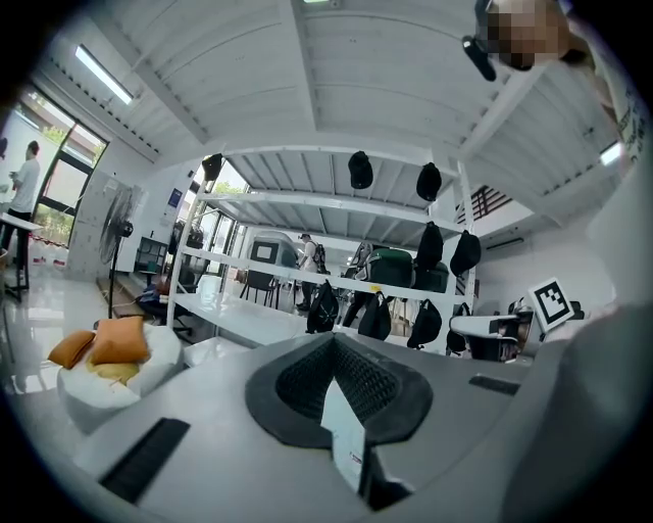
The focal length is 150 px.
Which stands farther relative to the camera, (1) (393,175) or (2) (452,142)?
(2) (452,142)

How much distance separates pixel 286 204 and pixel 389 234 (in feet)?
2.619

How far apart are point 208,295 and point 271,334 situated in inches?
32.59

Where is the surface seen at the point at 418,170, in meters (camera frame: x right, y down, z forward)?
(0.630, -0.630, 0.904)

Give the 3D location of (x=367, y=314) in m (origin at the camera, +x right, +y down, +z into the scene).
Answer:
(0.178, 0.250, 0.675)

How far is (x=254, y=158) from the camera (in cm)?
107.0

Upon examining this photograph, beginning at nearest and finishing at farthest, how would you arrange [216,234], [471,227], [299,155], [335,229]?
[471,227] < [299,155] < [335,229] < [216,234]

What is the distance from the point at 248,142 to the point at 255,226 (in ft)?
4.333

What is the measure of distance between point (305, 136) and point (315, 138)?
0.140 meters

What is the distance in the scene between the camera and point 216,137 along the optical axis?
1.723m

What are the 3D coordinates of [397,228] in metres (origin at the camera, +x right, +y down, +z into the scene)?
(0.480, -0.221, 1.020)

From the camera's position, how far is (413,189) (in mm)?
1138

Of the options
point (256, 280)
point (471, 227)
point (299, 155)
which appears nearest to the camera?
point (471, 227)

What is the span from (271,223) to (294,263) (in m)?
0.546

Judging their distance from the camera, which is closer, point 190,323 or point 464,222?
point 464,222

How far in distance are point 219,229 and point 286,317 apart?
5.119 metres

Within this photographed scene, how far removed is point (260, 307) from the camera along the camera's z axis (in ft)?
4.202

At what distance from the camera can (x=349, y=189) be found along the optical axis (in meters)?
1.354

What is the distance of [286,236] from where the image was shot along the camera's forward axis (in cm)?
105.4

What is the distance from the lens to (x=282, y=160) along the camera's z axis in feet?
3.574

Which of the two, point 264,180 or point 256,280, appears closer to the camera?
point 264,180

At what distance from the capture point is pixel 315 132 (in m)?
1.553

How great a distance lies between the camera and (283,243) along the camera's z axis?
1020 mm
